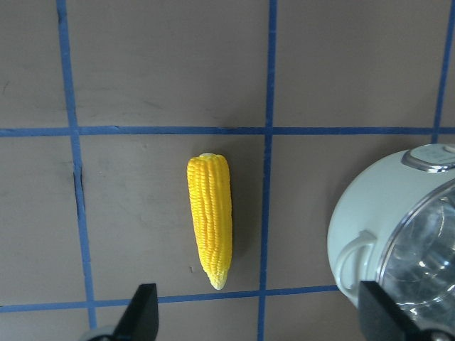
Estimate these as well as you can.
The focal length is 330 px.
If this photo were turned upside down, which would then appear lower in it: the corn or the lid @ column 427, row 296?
the corn
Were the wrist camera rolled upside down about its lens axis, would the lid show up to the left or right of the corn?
left
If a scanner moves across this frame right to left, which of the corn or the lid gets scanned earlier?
the lid
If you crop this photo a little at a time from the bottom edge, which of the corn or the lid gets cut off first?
the lid
